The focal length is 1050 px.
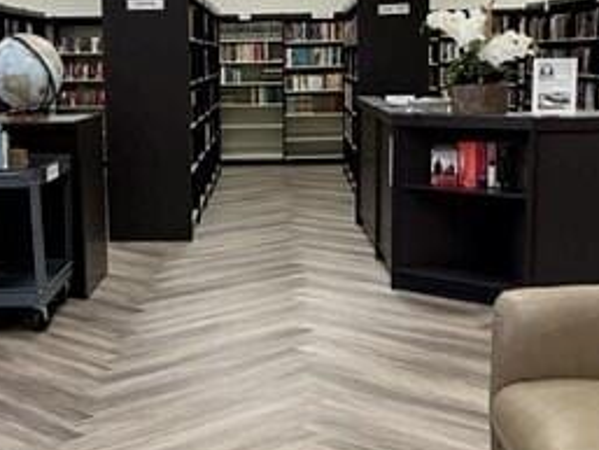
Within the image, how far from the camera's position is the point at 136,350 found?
16.1 ft

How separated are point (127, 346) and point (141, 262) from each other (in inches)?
80.9

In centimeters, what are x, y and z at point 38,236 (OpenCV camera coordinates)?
(-131, 6, 517)

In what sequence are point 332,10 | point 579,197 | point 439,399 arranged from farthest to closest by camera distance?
point 332,10 → point 579,197 → point 439,399

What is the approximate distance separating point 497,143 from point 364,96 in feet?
11.5

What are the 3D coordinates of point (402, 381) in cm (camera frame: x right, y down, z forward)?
(43, 66, 446)

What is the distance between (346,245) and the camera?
7.59 meters

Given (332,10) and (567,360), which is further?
(332,10)

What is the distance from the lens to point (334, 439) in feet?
12.4

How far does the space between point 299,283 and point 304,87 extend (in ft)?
23.6

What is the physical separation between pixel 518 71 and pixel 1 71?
5.93m

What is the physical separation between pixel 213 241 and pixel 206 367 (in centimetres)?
319

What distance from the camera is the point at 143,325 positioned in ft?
17.6

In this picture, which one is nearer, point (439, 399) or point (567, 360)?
point (567, 360)

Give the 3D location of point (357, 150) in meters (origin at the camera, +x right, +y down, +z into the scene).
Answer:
(0.49, -0.64, 9.05)

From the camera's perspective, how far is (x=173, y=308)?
18.8 ft

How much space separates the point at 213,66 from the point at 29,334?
6362mm

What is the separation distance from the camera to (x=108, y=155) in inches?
304

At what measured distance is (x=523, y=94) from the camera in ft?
32.3

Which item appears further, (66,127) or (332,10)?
(332,10)

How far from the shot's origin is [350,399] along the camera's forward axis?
4218 mm

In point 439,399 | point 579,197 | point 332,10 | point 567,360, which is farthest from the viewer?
point 332,10

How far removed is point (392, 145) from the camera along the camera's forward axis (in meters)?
6.11
